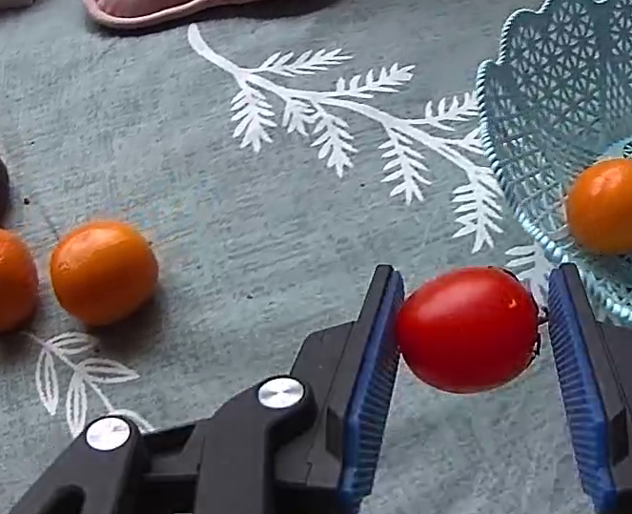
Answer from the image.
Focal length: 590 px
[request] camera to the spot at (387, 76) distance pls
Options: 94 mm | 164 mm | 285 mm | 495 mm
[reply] 285 mm
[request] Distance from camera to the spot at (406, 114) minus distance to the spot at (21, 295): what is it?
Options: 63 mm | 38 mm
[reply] 63 mm
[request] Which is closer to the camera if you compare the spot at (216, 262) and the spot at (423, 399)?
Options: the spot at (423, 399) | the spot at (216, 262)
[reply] the spot at (423, 399)
